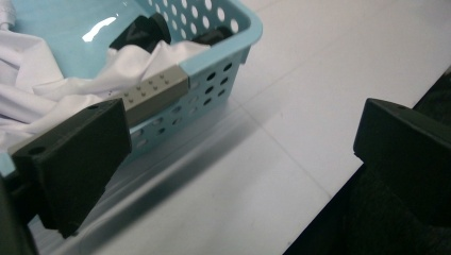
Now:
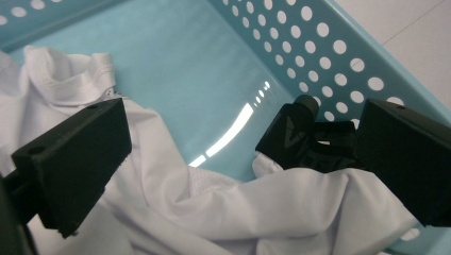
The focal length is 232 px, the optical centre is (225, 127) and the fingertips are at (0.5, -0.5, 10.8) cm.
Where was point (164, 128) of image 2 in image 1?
[47, 50]
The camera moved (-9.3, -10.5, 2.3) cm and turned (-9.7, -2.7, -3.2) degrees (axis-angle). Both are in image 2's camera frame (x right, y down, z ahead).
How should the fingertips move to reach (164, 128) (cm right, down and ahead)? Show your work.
Same point in image 1: (47, 50)
Lens distortion: small
Without the rotation = (47, 50) rotated by (9.7, 2.7, 3.2) degrees = (57, -3)
Disparity in y = -3 - 128 = -131 px
Pixels from centre = -3 - 127 = -130 px
Depth = (focal length · move down - pixels from centre · move ahead) / disparity = (232 · (-10.5) - (-130) · 2.3) / (-131) = (-2436 - (-299)) / (-131) = -2137 / (-131) = 16.3 cm
Right of the camera = (x - centre x) · depth / focal length = (164 - 225) · 16.3 / 232 = -4.3 cm
Down from the camera = (y - centre y) · depth / focal length = (128 - 127) · 16.3 / 232 = 0.1 cm
From the fingertips = (right, down, depth) - fingertips = (-4.3, 0.1, 16.3) - (0.5, -0.5, 10.8) = (-4.8, 0.6, 5.5) cm
Between the fingers? no
